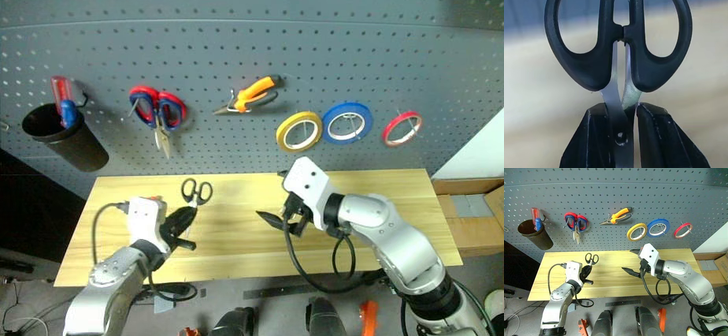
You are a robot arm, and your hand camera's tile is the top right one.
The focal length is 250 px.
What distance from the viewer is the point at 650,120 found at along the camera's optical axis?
3.31 inches

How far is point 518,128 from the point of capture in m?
0.202

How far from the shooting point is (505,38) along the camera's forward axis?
248mm

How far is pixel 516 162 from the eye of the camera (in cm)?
18.7

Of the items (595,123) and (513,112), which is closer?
(595,123)

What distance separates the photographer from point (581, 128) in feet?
0.267

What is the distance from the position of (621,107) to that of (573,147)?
2.6 centimetres

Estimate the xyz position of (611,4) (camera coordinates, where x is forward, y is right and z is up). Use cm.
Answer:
(9.4, -0.2, 3.0)

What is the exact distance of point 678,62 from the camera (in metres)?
0.094

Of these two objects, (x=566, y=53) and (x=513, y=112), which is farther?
(x=513, y=112)

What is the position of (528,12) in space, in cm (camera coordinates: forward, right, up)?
(24.8, -9.0, 7.3)

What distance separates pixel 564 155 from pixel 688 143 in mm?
38

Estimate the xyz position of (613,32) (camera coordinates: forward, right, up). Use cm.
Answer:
(9.2, -0.1, 1.9)

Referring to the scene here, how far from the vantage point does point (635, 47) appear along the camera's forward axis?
0.091 m

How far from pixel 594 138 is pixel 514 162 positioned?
0.458 feet

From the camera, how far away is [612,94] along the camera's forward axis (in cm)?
9.2

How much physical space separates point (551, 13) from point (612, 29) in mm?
23

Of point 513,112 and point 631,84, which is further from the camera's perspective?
point 513,112

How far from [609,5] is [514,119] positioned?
152 mm

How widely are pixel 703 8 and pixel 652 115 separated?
0.815ft

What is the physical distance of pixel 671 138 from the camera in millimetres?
76
